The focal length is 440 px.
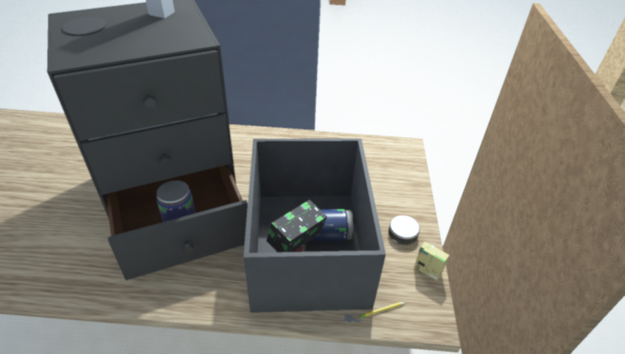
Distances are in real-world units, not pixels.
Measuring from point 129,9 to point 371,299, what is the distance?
0.93 m

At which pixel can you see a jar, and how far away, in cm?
(175, 200), 112.5 cm

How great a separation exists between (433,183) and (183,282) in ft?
5.13

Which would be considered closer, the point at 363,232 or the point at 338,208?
the point at 363,232

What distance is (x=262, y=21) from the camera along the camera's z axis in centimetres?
201.7

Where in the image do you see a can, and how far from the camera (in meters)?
[404, 230], 1.231 meters

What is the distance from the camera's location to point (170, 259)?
113.1 centimetres

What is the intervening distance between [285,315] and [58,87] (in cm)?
70.4

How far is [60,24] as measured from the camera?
1.03 metres

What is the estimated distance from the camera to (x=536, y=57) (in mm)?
1216

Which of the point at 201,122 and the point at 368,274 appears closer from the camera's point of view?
the point at 368,274

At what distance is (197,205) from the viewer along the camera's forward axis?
1.31 metres

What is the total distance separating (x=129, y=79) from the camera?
3.077 ft

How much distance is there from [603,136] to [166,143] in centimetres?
96.1

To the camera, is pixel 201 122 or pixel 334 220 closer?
pixel 201 122

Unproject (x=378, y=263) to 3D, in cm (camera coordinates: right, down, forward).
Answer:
(14.3, 18.8, 95.9)

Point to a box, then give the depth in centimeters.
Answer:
(296,228), 105.9 centimeters

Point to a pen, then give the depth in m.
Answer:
(381,310), 1.078 m

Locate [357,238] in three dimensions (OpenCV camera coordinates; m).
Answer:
(0.126, 0.173, 1.246)

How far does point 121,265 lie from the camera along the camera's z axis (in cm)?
107.3

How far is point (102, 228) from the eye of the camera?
1.25m
